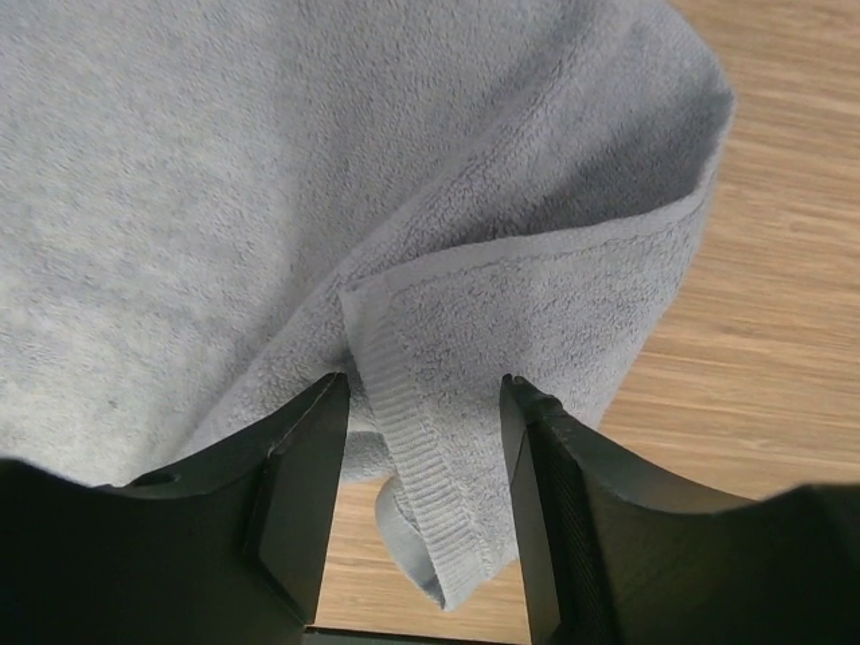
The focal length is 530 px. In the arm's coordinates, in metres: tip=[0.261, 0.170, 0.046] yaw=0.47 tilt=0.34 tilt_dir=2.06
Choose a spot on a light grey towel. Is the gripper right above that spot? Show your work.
Light grey towel: at (437, 198)
Where the gripper would land: (422, 385)
Error right in the picture ≈ 0.004 m
Error up in the picture ≈ 0.050 m
Picture right, in the arm's axes = (cos(yaw), sin(yaw)) = (cos(0.47), sin(0.47)) = (0.892, 0.453)
Picture up, in the arm's axes = (-sin(yaw), cos(yaw)) = (-0.453, 0.892)
Move = error right · picture right + error up · picture up = 0.004 · (0.892, 0.453) + 0.050 · (-0.453, 0.892) = (-0.019, 0.046) m
New position = tip + move = (0.261, 0.170) + (-0.019, 0.046) = (0.242, 0.216) m
Length of the move = √((-0.019)² + 0.046²) = 0.050 m
Lined up (within 0.02 m)? 0.050 ≥ 0.02, so no
